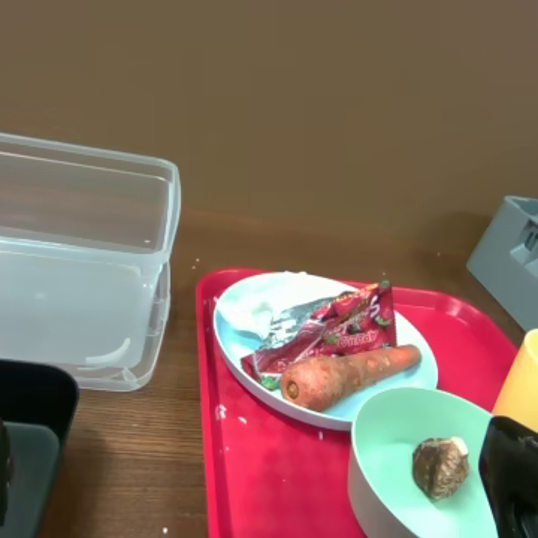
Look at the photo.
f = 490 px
If a hook dragged the red snack wrapper horizontally until it reached the nearer side edge of the picture, would it move right or left?

right

In a 1x2 grid whose cells are indexed by decreasing x, which cell contains the red snack wrapper, column 1 or column 0?

column 0

